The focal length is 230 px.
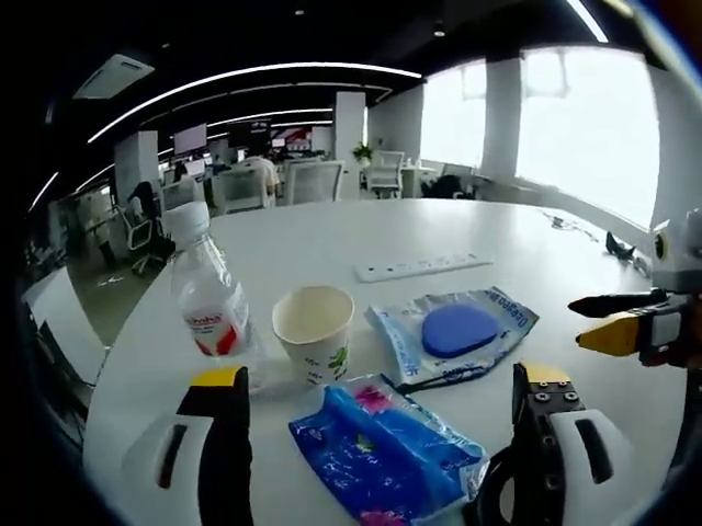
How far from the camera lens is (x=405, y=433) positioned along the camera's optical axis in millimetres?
150

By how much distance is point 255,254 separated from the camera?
0.456 m

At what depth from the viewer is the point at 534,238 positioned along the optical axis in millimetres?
635

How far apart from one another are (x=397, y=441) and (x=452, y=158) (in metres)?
3.916

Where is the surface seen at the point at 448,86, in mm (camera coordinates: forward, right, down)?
(2876, 1261, -3134)

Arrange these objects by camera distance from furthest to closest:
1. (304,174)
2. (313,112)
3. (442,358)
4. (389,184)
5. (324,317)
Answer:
1. (313,112)
2. (389,184)
3. (304,174)
4. (442,358)
5. (324,317)

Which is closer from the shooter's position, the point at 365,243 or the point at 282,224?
the point at 365,243

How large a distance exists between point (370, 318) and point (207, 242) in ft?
0.608

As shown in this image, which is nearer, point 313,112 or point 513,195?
point 513,195

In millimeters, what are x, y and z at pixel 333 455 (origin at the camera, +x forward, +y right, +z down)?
(133, -30, 140)

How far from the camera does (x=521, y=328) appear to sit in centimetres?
25.8

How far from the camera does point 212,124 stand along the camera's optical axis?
12.854ft

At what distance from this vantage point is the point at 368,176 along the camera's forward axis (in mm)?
2959

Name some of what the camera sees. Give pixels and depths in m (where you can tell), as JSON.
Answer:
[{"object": "clear plastic bottle", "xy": [208, 296]}, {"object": "long white power strip", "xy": [422, 266], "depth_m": 0.427}, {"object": "large white table", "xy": [329, 236], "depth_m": 0.555}, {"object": "blue packet", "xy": [384, 452], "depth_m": 0.129}, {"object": "paper cup", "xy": [314, 330], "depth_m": 0.207}, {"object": "clear pouch", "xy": [455, 334]}]

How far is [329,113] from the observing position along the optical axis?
5.076 metres

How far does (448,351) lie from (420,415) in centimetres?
8.2

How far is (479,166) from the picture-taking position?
9.116 ft

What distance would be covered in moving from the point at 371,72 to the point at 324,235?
5017 millimetres
